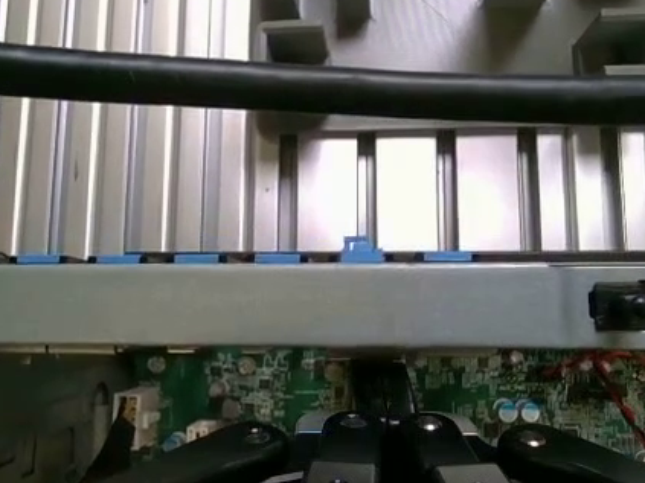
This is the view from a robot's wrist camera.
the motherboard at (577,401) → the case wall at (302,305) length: 18.6 cm.
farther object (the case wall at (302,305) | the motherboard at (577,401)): The motherboard.
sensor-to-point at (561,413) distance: 25.7 cm.
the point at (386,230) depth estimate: 29.3 cm.
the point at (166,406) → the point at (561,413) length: 17.4 cm.
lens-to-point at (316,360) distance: 27.1 cm.
